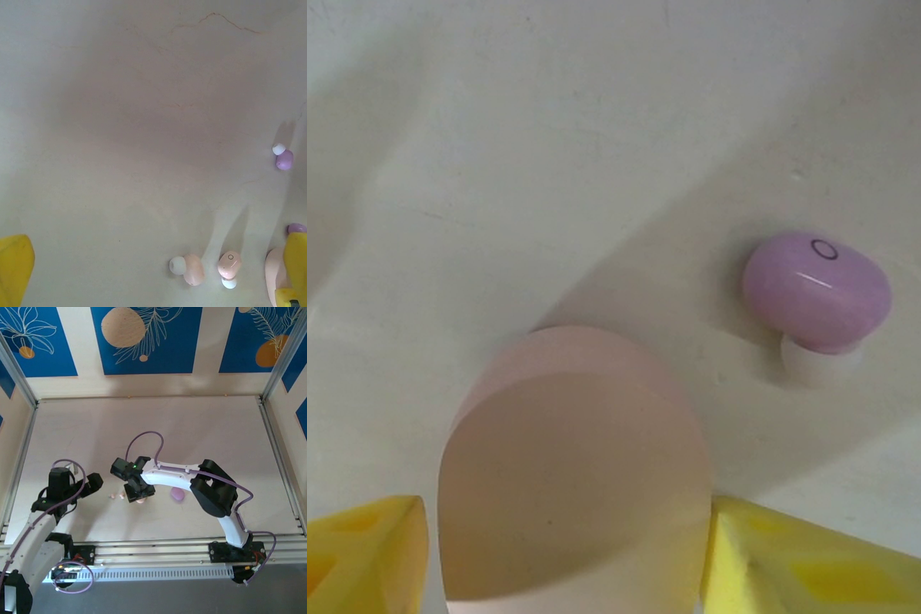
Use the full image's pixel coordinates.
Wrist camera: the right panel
- From the tips of the fingers, how far is it to the pink case located at <571, 453> (metres)?
- 0.022 metres
